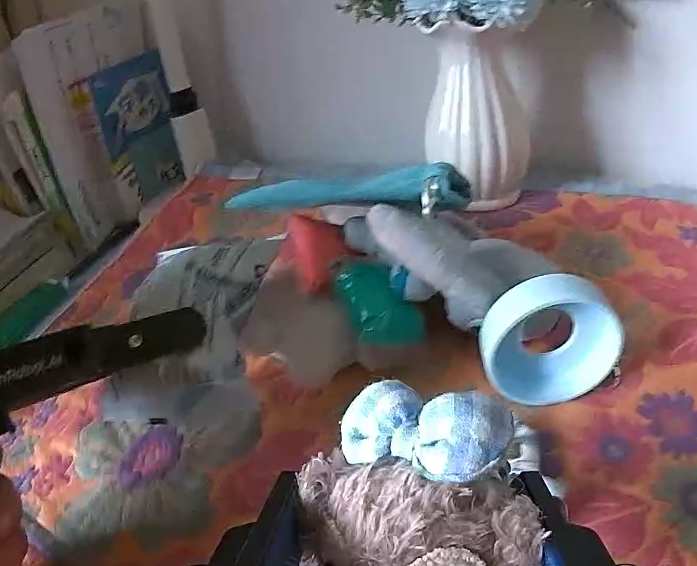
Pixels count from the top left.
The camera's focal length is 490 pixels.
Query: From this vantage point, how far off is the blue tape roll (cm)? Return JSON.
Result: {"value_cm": 24.7}
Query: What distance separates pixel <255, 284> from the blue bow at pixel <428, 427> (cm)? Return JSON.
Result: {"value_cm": 17.4}
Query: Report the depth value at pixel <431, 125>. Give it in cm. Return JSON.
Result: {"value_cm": 40.1}
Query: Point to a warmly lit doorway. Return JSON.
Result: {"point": null}
